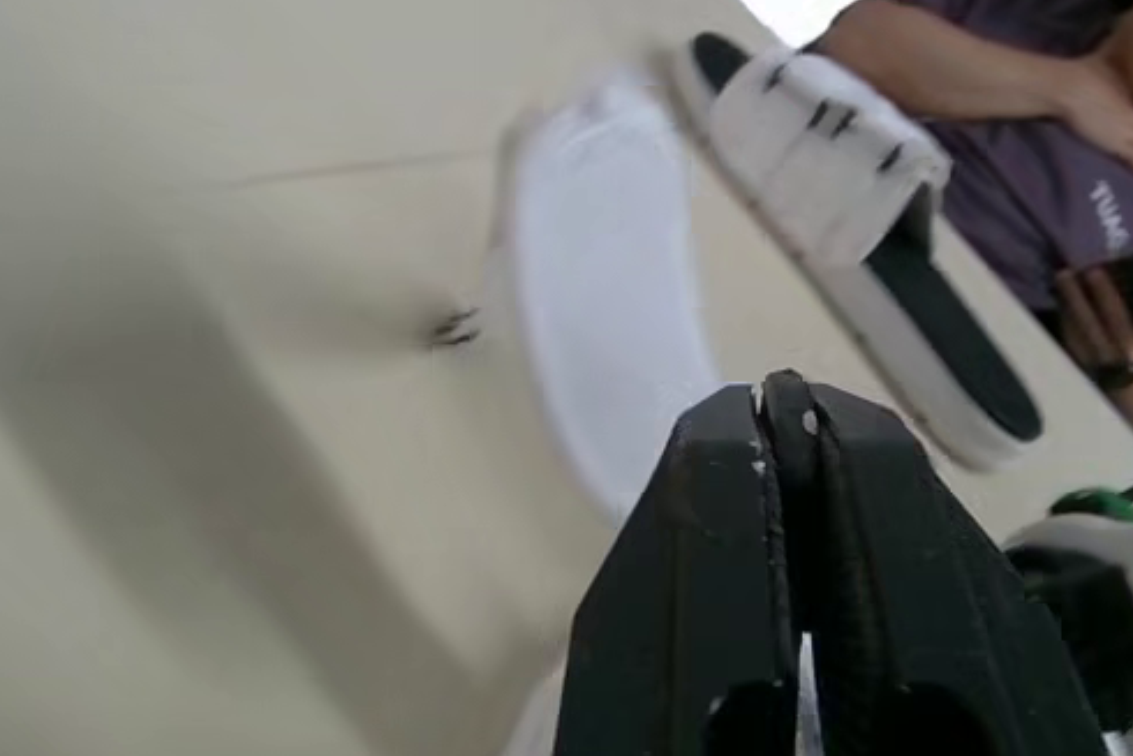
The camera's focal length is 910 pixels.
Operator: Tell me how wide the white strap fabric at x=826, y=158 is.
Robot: Maybe 10.4 centimeters.
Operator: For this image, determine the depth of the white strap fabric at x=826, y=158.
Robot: Depth: 42.2 centimeters.
